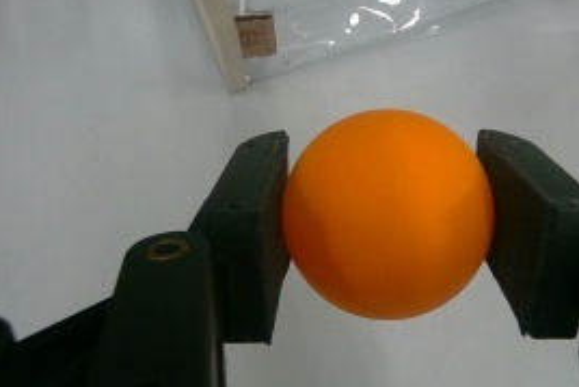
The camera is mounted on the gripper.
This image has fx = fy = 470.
Looking at the picture, what's the actual width of the orange ball seen at column 387, row 212? [inches]
Answer:
Something like 1.6 inches.
